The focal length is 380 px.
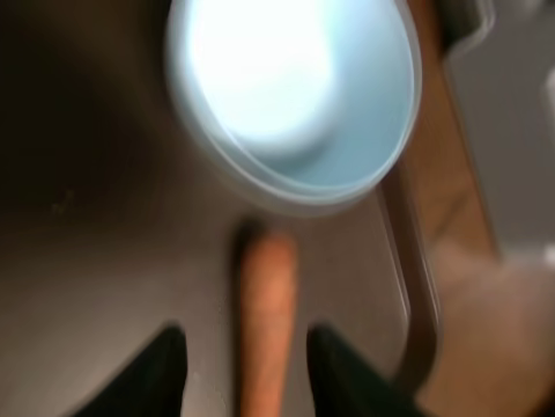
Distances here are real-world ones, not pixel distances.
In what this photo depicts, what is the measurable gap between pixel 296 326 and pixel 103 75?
6.29 inches

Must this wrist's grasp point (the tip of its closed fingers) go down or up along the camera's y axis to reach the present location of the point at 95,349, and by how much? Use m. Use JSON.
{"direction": "down", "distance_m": 0.028}

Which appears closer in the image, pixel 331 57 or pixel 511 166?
pixel 331 57

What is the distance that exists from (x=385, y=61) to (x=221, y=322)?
0.521 ft

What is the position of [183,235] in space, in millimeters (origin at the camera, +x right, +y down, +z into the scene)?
(-46, 13, 179)

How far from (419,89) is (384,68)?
0.243 feet

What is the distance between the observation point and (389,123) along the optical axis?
0.196 metres

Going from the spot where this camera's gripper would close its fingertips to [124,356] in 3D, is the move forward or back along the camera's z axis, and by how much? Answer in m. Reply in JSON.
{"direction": "forward", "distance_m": 0.069}

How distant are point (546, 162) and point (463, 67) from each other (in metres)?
0.081

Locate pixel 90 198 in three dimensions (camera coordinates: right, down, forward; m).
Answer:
(-0.083, -0.004, 0.159)

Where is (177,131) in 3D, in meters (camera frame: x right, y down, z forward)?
(-0.049, -0.038, 0.179)

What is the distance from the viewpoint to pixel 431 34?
274 mm

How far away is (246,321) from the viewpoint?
17.4cm

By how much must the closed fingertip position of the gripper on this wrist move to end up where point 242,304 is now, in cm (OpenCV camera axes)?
(-0.7, 1.1, 8.1)

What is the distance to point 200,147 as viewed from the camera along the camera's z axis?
18.5 cm

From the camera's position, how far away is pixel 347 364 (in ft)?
0.232

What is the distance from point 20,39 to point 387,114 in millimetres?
173

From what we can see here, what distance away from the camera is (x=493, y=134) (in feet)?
0.877

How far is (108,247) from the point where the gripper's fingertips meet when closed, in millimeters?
96

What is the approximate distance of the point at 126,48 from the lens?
169 millimetres

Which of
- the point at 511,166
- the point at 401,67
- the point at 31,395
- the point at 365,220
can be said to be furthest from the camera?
the point at 511,166

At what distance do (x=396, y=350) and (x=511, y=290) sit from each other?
5.09 inches

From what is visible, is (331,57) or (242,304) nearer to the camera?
(242,304)

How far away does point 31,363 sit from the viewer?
0.478 ft

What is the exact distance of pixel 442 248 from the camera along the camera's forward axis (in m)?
0.272

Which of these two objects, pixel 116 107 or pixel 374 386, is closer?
pixel 374 386

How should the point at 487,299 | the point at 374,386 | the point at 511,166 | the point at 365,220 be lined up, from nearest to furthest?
the point at 374,386 < the point at 365,220 < the point at 511,166 < the point at 487,299
